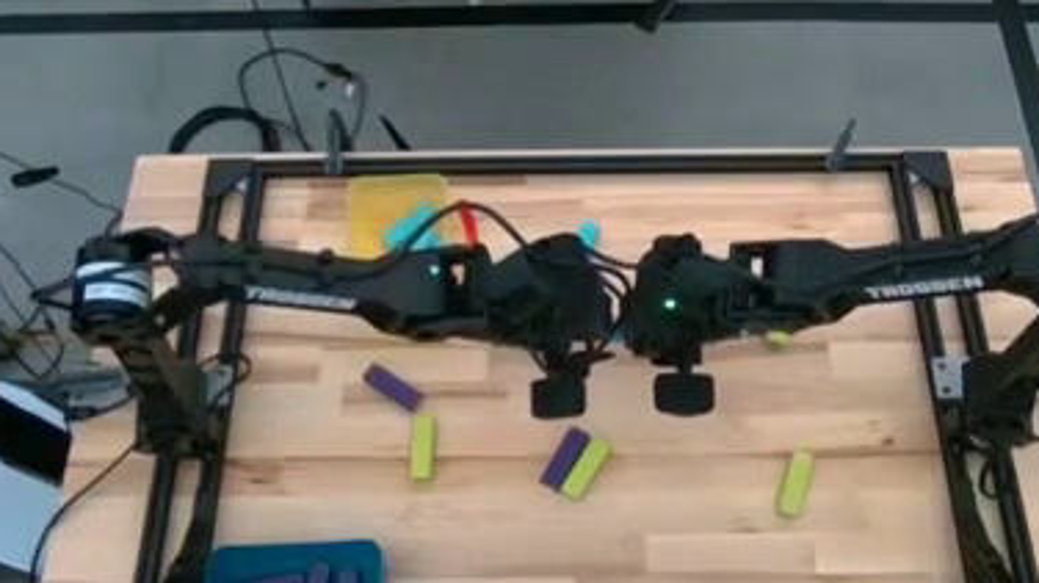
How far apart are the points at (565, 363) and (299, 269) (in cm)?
28.8
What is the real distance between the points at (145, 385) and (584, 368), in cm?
42.4
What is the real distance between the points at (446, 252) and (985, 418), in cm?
58.2
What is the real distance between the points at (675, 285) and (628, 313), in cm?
9.5
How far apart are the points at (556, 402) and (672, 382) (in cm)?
12.1
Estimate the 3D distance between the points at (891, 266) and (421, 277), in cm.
39.7
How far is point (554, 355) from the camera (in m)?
0.891
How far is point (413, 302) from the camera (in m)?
0.752
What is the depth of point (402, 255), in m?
0.768
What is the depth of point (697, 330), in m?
0.861
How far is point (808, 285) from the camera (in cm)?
75.1
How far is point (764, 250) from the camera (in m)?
0.807
